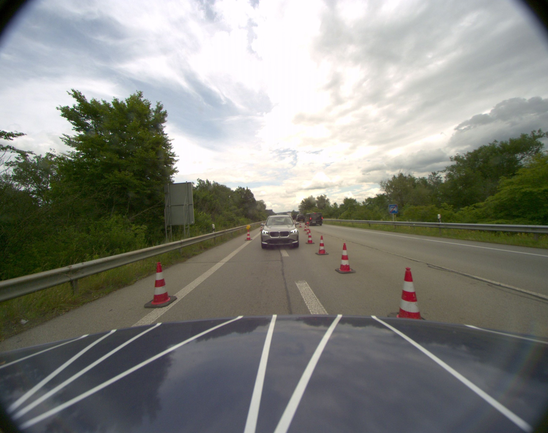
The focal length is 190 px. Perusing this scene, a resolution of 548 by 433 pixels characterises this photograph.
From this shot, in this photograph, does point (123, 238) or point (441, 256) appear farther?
point (123, 238)

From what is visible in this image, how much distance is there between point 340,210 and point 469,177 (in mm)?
30479

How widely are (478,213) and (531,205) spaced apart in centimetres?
293

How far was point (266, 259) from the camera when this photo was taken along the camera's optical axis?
7.63 meters

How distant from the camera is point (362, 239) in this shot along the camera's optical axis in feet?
40.0

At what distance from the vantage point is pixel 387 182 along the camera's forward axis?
40.7m

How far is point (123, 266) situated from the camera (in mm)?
5029

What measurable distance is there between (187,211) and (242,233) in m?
8.47

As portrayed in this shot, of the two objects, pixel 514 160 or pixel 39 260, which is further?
pixel 514 160

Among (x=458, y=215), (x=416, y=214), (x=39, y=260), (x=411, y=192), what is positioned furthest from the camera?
(x=411, y=192)

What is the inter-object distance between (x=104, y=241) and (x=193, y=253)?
3.28 m

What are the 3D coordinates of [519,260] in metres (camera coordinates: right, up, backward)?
(7.68, -1.31, -6.06)

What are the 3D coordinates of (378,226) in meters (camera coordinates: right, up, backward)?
(10.93, -0.80, -20.24)

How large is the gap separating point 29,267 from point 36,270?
1.65 feet

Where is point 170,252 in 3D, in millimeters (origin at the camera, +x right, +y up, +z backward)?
(-3844, -1254, -7059)

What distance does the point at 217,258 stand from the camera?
26.5 ft

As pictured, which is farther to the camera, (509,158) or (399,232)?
(509,158)

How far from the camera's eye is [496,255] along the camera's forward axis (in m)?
6.81

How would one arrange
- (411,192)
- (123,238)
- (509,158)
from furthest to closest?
(509,158), (411,192), (123,238)

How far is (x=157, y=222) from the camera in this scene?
12.0 meters

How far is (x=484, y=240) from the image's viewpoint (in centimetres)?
992

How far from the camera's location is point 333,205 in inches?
2976

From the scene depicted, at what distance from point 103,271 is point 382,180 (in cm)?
4949
